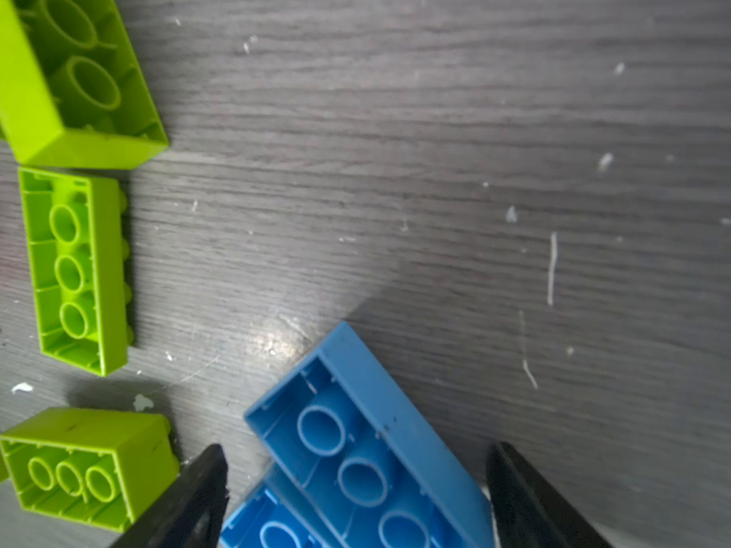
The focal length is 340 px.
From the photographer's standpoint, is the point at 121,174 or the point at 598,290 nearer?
the point at 598,290

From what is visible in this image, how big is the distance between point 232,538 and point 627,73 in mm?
132

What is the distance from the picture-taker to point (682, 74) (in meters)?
0.069

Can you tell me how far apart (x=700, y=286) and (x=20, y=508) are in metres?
0.307

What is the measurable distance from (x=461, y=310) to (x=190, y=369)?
0.098 m

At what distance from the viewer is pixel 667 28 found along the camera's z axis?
0.068 metres

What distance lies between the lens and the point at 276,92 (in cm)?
9.2

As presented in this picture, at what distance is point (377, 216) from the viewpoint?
9.2 cm

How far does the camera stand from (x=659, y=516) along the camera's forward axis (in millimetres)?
89

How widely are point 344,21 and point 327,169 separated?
3.4 centimetres

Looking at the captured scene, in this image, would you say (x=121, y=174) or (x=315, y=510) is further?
(x=121, y=174)

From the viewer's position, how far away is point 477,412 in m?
0.096

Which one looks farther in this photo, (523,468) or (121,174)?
(121,174)

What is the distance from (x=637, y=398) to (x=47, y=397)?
224 millimetres

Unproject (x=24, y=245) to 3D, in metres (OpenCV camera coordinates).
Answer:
(-0.139, -0.011, 0.135)

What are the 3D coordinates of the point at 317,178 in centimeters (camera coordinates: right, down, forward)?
(-1.4, -2.5, 9.5)

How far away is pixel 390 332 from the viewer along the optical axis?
3.88 inches

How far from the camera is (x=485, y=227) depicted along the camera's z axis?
8.5cm

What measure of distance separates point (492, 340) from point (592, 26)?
0.228 ft

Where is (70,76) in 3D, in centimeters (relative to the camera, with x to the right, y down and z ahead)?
(-7.4, -4.6, 8.3)

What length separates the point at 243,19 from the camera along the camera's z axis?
90 millimetres
